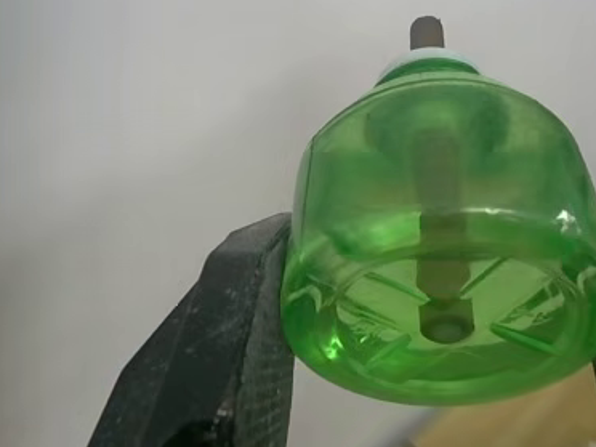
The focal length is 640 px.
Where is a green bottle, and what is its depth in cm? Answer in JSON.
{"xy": [452, 277], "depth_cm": 7.9}
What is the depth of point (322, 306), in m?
0.079
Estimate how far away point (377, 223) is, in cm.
7.5
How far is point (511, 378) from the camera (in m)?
0.089
